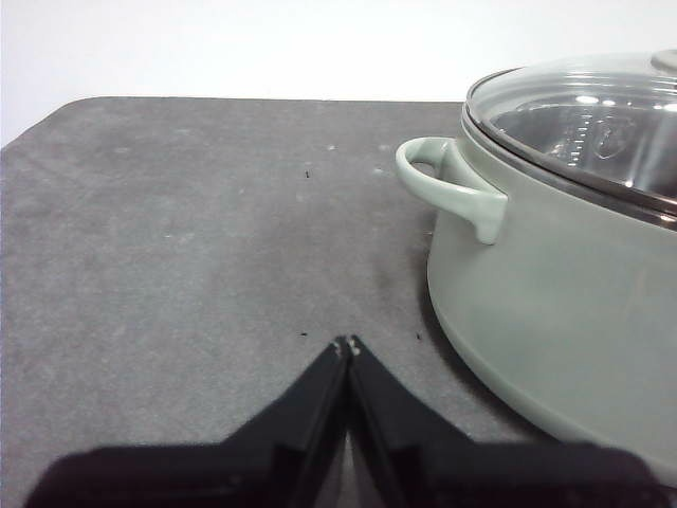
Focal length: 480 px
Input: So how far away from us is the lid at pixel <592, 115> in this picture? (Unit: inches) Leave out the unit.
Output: 12.7
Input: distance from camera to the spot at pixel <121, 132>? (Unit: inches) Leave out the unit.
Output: 23.2
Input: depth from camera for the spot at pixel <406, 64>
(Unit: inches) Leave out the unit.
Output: 28.2
